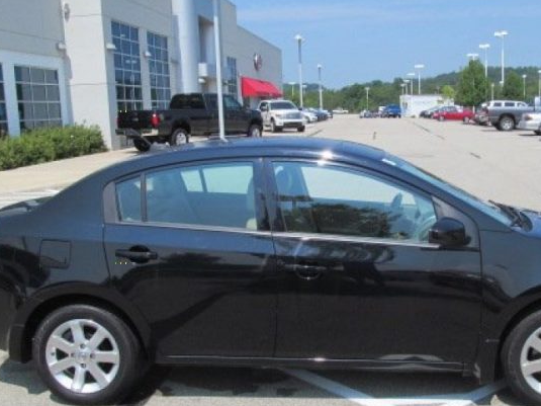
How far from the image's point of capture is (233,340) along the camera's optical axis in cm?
403

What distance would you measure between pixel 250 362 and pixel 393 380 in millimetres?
979

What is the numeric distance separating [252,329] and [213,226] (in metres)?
0.64

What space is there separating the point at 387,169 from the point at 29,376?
2744mm

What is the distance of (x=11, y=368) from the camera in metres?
4.85

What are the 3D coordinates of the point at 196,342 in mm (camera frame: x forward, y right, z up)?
(4080, -433, -823)

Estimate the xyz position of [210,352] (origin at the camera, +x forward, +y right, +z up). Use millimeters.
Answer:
(4085, -351, -885)

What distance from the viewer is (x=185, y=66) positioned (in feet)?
126

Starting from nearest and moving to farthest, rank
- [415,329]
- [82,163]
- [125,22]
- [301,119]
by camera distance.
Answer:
[415,329], [82,163], [125,22], [301,119]

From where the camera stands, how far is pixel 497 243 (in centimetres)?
381

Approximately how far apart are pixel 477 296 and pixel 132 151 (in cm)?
2573

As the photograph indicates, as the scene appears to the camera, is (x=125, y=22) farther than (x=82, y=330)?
Yes

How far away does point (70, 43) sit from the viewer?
2775 centimetres

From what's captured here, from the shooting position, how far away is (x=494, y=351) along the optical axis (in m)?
3.83

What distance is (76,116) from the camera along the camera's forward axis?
2825 centimetres

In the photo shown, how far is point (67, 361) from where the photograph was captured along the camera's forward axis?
13.6ft

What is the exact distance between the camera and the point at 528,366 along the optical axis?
149 inches

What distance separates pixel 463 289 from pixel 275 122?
37.4 meters

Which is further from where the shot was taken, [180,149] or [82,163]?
[82,163]

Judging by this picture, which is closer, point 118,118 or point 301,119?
point 118,118

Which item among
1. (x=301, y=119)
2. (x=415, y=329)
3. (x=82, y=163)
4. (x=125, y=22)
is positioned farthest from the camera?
(x=301, y=119)

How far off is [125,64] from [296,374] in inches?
1100

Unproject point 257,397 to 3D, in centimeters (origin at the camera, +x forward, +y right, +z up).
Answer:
(420, -8, -119)
